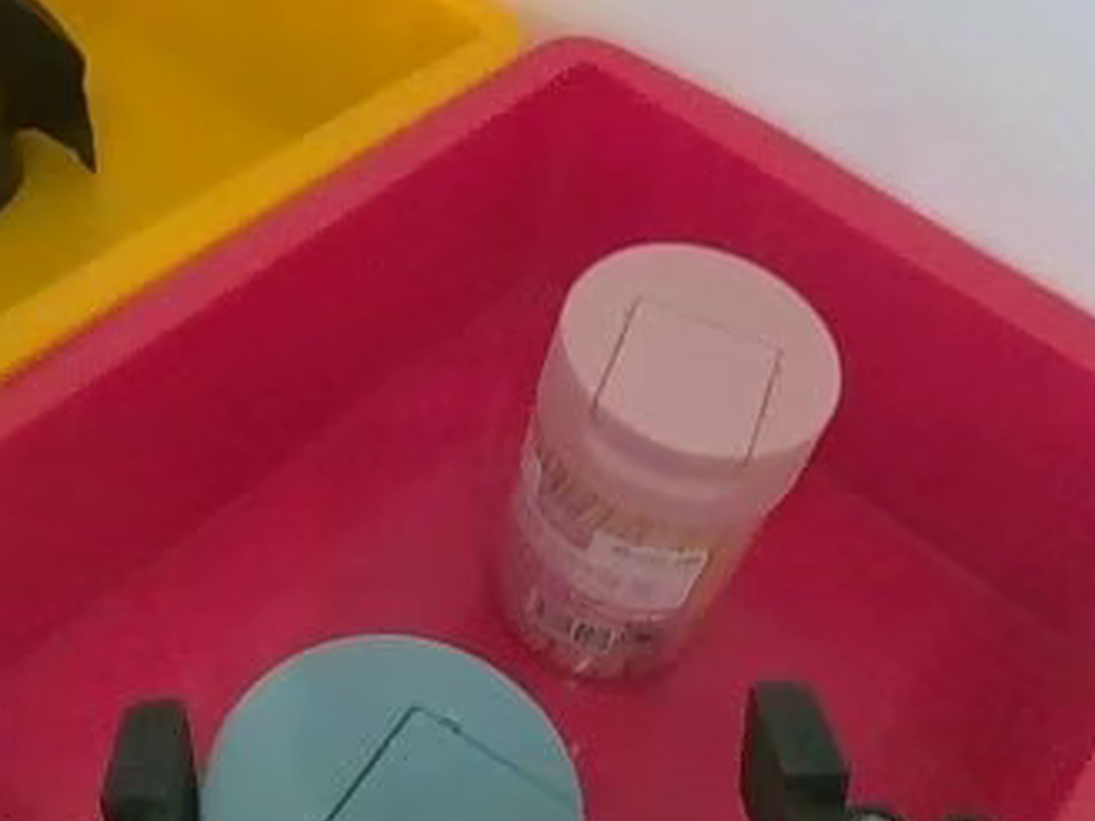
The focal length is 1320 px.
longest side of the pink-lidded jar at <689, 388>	9 centimeters
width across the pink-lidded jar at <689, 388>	4 centimeters
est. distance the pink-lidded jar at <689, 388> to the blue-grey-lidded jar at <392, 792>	9 centimeters
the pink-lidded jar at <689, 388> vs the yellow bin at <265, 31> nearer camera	the pink-lidded jar
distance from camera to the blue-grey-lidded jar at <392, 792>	16 centimeters
